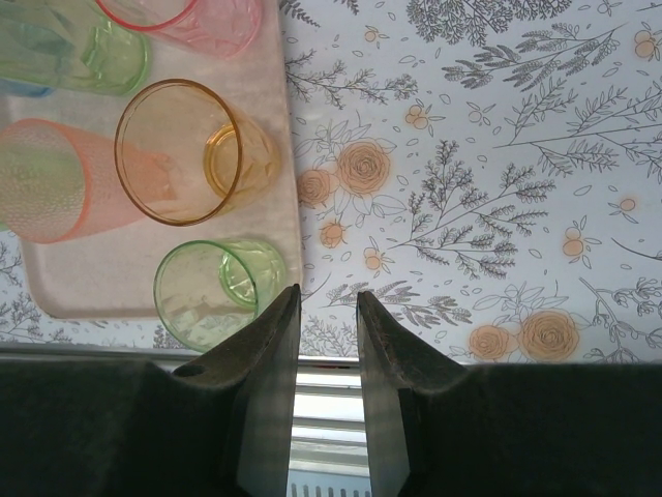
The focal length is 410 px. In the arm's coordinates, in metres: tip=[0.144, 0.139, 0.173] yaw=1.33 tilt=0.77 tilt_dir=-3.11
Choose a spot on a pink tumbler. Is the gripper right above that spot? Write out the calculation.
Pink tumbler: pixel (51, 181)
Spot straight below the gripper: (387, 244)
Gap right in the picture: about -0.191 m
Gap up in the picture: about 0.045 m
Picture right, in the arm's axes = (cos(yaw), sin(yaw)) = (cos(1.33), sin(1.33)) = (0.238, 0.971)
Picture up, in the arm's axes = (-sin(yaw), cos(yaw)) = (-0.971, 0.238)
Move = gap right * picture right + gap up * picture up = -0.191 * (0.238, 0.971) + 0.045 * (-0.971, 0.238) = (-0.089, -0.175) m
Goal = tip + move = (0.144, 0.139) + (-0.089, -0.175) = (0.055, -0.036) m
Distance to move = sqrt((-0.089)^2 + (-0.175)^2) = 0.196 m
Lined up (within 0.02 m)? 0.196 >= 0.02, so no
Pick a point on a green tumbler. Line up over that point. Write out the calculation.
Green tumbler: pixel (212, 291)
Spot straight below the gripper: (387, 244)
Gap right in the picture: about -0.138 m
Gap up in the picture: about -0.041 m
Picture right, in the arm's axes = (cos(yaw), sin(yaw)) = (cos(1.33), sin(1.33)) = (0.238, 0.971)
Picture up, in the arm's axes = (-sin(yaw), cos(yaw)) = (-0.971, 0.238)
Move = gap right * picture right + gap up * picture up = -0.138 * (0.238, 0.971) + (-0.041) * (-0.971, 0.238) = (0.007, -0.144) m
Goal = tip + move = (0.144, 0.139) + (0.007, -0.144) = (0.151, -0.005) m
Distance to move = sqrt(0.007^2 + (-0.144)^2) = 0.144 m
Lined up before moving (within 0.02 m)? 0.144 >= 0.02, so no
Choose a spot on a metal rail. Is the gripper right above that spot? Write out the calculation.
Metal rail: pixel (327, 382)
Spot straight below the gripper: (387, 244)
Gap right in the picture: about -0.047 m
Gap up in the picture: about -0.116 m
Picture right, in the arm's axes = (cos(yaw), sin(yaw)) = (cos(1.33), sin(1.33)) = (0.238, 0.971)
Picture up, in the arm's axes = (-sin(yaw), cos(yaw)) = (-0.971, 0.238)
Move = gap right * picture right + gap up * picture up = -0.047 * (0.238, 0.971) + (-0.116) * (-0.971, 0.238) = (0.101, -0.073) m
Goal = tip + move = (0.144, 0.139) + (0.101, -0.073) = (0.245, 0.066) m
Distance to move = sqrt(0.101^2 + (-0.073)^2) = 0.125 m
Lined up (within 0.02 m)? 0.125 >= 0.02, so no
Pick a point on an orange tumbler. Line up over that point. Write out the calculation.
Orange tumbler: pixel (186, 151)
Spot straight below the gripper: (387, 244)
Gap right in the picture: about -0.155 m
Gap up in the picture: about 0.070 m
Picture right, in the arm's axes = (cos(yaw), sin(yaw)) = (cos(1.33), sin(1.33)) = (0.238, 0.971)
Picture up, in the arm's axes = (-sin(yaw), cos(yaw)) = (-0.971, 0.238)
Move = gap right * picture right + gap up * picture up = -0.155 * (0.238, 0.971) + 0.070 * (-0.971, 0.238) = (-0.105, -0.134) m
Goal = tip + move = (0.144, 0.139) + (-0.105, -0.134) = (0.039, 0.005) m
Distance to move = sqrt((-0.105)^2 + (-0.134)^2) = 0.170 m
Lined up before moving (within 0.02 m)? 0.170 >= 0.02, so no
